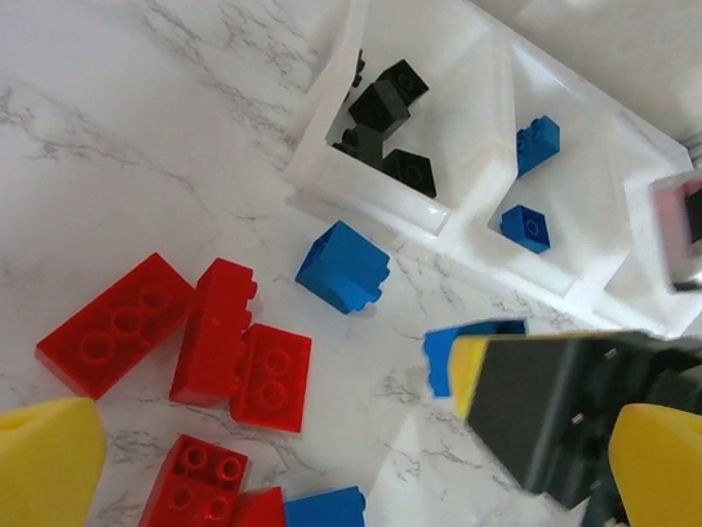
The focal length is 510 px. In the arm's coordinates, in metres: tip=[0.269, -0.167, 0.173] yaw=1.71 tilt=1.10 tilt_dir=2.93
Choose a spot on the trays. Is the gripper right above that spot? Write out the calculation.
Trays: pixel (373, 202)
Spot straight below the gripper: (160, 477)
Error right in the image ≈ 0.091 m
Error up in the image ≈ 0.157 m
Image right, in the arm's axes = (cos(yaw), sin(yaw)) = (cos(1.71), sin(1.71)) = (-0.139, 0.990)
Image up, in the arm's axes = (-sin(yaw), cos(yaw)) = (-0.990, -0.139)
Move = error right × image right + error up × image up = 0.091 × (-0.139, 0.990) + 0.157 × (-0.990, -0.139) = (-0.168, 0.068) m
New position = tip + move = (0.269, -0.167) + (-0.168, 0.068) = (0.101, -0.099) m
Distance to move = √((-0.168)² + 0.068²) = 0.181 m
Lined up (within 0.02 m)? 0.181 ≥ 0.02, so no
